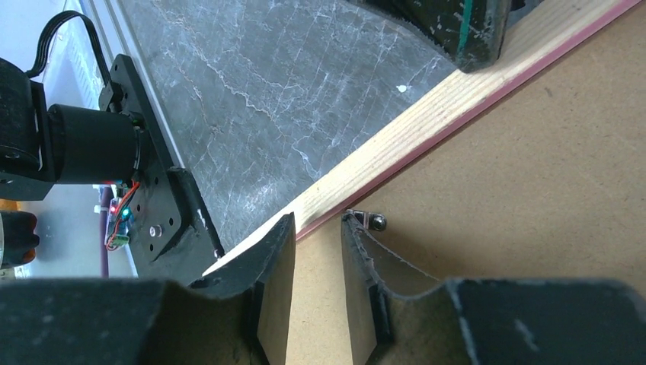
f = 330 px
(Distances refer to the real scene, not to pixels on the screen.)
dist the point at (233, 200) to the point at (496, 147) = 16.5 centimetres.
dist the point at (349, 125) to the point at (27, 251) = 58.7 centimetres.
dist the point at (65, 253) to the point at (321, 255) = 44.4 centimetres.
camera-to-point at (65, 253) distance = 43.8 centimetres.
the point at (496, 147) camera depth = 11.7 centimetres.
greater camera distance (the point at (233, 200), the point at (439, 260)) = The point at (233, 200).
larger camera distance the point at (27, 251) or the point at (349, 125) = The point at (27, 251).
